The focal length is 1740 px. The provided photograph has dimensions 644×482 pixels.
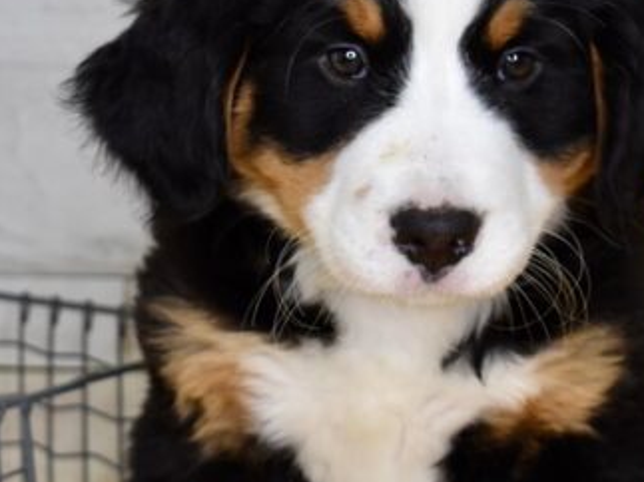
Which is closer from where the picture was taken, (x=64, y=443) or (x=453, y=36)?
(x=453, y=36)

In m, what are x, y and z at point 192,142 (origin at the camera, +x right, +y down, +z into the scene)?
(-0.13, -0.10, 1.77)

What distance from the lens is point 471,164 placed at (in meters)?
1.64

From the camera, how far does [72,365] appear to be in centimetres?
295

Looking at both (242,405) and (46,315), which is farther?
(46,315)

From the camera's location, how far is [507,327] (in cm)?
189

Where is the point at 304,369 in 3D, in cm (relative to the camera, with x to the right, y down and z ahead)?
(-2, 14, 188)

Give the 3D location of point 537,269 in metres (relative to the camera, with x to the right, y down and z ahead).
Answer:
(0.24, 0.03, 1.89)

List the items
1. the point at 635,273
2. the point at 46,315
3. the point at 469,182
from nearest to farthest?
the point at 469,182
the point at 635,273
the point at 46,315

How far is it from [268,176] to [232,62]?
5.0 inches

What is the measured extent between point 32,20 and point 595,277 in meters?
1.33

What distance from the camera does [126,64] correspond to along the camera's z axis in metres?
1.83

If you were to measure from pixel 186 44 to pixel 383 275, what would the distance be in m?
0.32

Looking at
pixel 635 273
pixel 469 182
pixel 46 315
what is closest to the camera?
pixel 469 182

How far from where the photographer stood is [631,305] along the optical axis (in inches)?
75.5

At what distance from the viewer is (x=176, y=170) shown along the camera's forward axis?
179 cm

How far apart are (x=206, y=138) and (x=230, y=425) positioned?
33cm

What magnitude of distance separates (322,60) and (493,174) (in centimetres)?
23

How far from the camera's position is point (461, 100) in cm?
170

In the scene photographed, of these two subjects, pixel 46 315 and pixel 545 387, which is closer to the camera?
pixel 545 387

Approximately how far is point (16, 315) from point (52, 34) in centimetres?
47

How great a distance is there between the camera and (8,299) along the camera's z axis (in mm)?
2795

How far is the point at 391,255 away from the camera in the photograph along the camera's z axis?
164cm
